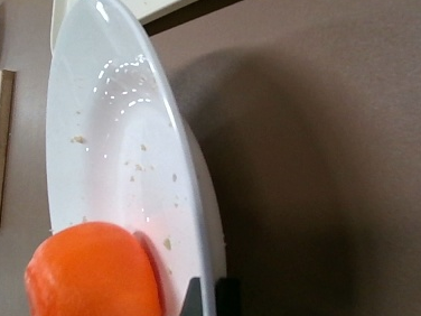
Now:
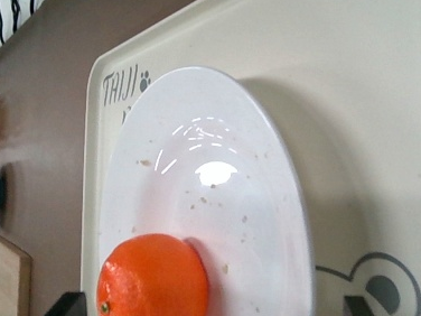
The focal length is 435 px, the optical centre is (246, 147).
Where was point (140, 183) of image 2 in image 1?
out of view
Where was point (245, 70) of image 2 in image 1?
out of view
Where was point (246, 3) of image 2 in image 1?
out of view
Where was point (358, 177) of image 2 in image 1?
out of view
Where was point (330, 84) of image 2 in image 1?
out of view
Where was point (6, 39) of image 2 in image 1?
out of view
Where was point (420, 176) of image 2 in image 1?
out of view
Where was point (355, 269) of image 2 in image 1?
out of view
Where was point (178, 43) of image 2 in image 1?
out of view
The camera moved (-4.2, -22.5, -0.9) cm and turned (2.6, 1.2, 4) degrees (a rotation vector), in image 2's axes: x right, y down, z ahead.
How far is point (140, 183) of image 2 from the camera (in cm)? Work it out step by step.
Same point in image 1: out of view, so can't triangulate
Estimated depth ≈ 34.2 cm
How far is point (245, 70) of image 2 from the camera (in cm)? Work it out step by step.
Same point in image 1: out of view, so can't triangulate
Estimated depth ≈ 27.3 cm
